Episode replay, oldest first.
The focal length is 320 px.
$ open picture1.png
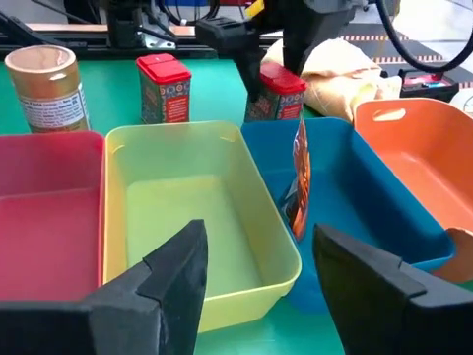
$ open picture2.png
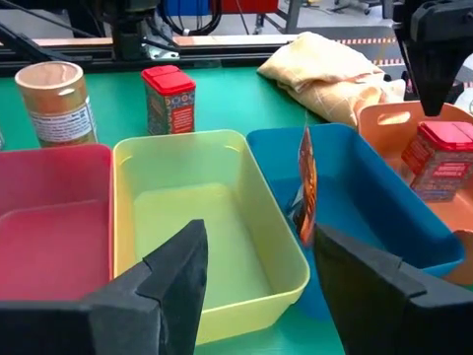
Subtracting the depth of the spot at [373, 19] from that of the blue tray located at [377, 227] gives -388 centimetres.
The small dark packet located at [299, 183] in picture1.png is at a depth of 23 centimetres.
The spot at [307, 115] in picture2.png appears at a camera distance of 50 centimetres.
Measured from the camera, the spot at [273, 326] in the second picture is 25 centimetres away.
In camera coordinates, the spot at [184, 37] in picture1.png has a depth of 62 centimetres.
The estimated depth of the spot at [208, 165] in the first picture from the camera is 35 centimetres.
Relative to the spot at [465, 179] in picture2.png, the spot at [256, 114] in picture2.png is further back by 14 centimetres.
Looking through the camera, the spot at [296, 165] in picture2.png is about 38 centimetres away.
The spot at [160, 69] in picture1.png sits 37 centimetres from the camera.
